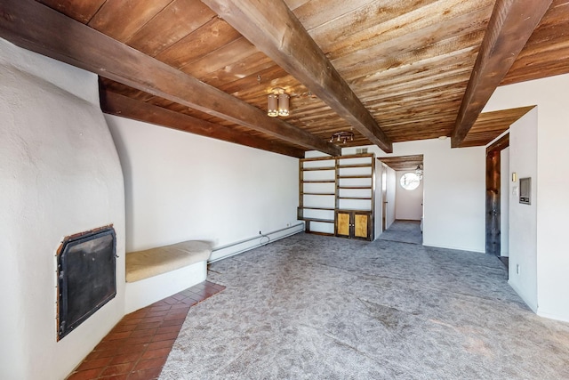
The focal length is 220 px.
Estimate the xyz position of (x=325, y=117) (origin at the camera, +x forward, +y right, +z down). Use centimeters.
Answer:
(363, 69, -122)

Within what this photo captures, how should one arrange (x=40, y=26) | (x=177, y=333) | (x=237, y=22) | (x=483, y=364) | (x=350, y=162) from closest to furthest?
1. (x=237, y=22)
2. (x=40, y=26)
3. (x=483, y=364)
4. (x=177, y=333)
5. (x=350, y=162)

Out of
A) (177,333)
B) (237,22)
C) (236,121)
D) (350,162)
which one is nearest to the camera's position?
(237,22)

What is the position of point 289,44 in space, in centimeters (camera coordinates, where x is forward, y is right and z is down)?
(145, 3, -97)

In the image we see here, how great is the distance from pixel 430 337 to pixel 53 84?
13.0 ft

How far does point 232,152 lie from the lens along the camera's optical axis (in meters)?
4.64

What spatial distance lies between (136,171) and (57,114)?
1.56 m

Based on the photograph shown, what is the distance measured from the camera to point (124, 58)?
1.79 m

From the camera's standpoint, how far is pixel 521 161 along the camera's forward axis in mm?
2777

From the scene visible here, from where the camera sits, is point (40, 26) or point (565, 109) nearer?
point (40, 26)

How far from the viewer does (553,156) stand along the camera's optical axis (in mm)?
2307

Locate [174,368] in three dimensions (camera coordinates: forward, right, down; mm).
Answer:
(1694, -856, 1394)

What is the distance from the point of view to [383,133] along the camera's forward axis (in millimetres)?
4562

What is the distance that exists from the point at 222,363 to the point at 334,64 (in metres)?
2.78

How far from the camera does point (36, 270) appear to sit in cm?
136

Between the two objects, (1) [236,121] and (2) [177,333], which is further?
(1) [236,121]

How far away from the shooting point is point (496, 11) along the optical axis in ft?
4.22

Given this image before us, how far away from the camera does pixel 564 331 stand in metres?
2.12

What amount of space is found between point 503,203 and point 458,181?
91 cm

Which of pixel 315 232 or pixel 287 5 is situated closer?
pixel 287 5

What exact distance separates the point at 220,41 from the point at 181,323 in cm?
270

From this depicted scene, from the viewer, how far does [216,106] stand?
2609mm

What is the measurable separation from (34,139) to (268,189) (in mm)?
4569
